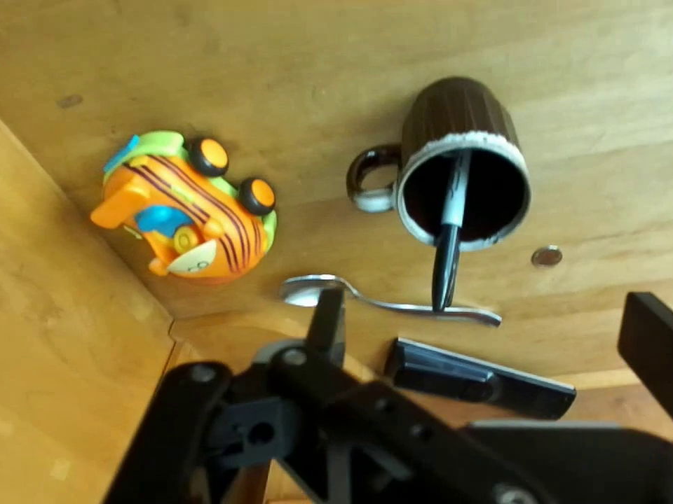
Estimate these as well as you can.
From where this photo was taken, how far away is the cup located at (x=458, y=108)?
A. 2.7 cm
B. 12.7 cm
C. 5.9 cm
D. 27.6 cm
D
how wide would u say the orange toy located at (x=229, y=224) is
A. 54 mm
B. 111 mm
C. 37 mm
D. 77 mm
D
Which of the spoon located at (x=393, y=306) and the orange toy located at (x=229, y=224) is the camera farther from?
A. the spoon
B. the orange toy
A
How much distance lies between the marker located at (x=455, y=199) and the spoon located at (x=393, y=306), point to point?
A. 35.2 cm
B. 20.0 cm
B
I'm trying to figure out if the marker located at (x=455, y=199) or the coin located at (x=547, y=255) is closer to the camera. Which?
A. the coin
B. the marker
B
